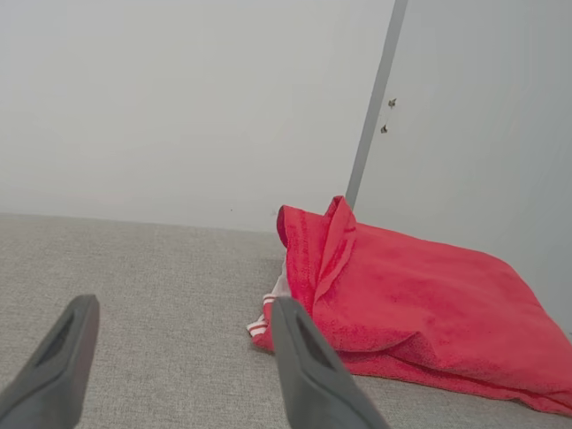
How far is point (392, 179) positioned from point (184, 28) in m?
0.415

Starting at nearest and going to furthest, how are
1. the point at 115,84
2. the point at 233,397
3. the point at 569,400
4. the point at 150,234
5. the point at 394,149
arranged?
1. the point at 233,397
2. the point at 569,400
3. the point at 150,234
4. the point at 115,84
5. the point at 394,149

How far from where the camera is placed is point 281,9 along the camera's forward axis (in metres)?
0.558

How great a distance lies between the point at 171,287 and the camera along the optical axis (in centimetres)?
33.0

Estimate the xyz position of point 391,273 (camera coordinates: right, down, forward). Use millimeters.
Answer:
(74, 44, 346)

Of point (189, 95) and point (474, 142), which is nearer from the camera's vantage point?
point (189, 95)

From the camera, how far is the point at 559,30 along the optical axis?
72.4 centimetres

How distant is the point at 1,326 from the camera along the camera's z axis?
0.251m

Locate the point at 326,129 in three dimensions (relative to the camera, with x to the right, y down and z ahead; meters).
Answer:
(0.052, -0.115, 0.632)

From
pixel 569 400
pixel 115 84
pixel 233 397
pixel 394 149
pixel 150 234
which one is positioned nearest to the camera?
pixel 233 397

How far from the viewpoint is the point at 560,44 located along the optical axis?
2.405 ft

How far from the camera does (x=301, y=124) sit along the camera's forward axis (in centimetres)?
62.2

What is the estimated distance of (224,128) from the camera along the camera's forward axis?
0.603 metres

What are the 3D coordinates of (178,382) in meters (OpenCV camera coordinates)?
(-0.062, 0.099, 0.247)

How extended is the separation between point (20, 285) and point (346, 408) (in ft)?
0.986

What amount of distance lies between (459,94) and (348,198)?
0.229 metres

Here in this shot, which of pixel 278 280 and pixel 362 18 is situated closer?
pixel 278 280

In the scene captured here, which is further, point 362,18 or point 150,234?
point 362,18

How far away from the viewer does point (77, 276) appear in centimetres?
31.8

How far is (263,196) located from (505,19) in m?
0.417

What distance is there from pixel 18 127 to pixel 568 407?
634mm

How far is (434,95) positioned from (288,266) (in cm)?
51.1

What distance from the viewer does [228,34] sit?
0.555 meters
